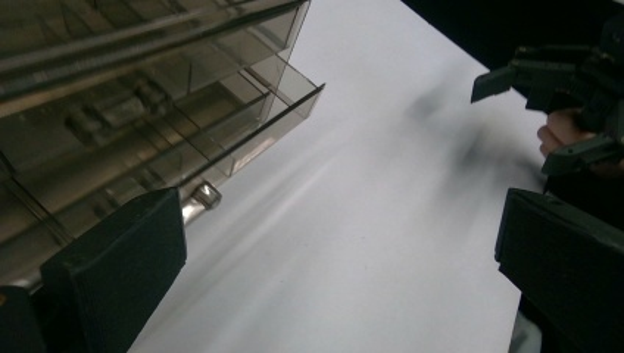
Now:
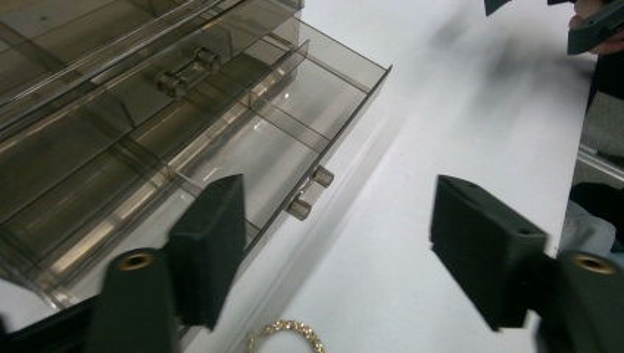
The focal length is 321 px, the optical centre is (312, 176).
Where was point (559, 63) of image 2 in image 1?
[519, 165]
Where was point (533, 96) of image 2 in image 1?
[492, 194]
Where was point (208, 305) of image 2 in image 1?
on the gripper
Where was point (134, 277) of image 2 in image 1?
on the gripper
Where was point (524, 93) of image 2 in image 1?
[485, 189]
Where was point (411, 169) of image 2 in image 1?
[365, 255]
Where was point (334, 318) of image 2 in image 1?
out of view
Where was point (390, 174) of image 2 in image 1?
[343, 257]
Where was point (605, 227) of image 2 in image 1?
[526, 333]
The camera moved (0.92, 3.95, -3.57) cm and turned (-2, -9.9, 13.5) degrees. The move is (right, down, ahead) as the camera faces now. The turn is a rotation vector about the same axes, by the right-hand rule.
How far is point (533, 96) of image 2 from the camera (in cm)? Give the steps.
In image 1: (492, 194)
Lens distortion: small
Corrected for the turn = (492, 194) rotated by (2, 9.9, -13.5) degrees = (571, 129)
Parallax in x = 571 - 533 = 38 px
Pixels from centre = 571 - 312 = 259 px
Depth = (focal length * move right - pixels from centre * move ahead) / parallax = (321 * 0.92 - 259 * (-3.57)) / 38 = (295.32 - (-924.63)) / 38 = 1219.95 / 38 = 32.1 cm
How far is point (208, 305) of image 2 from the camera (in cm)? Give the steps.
In image 1: it moves with the camera, so can't triangulate
Depth: about 7.1 cm
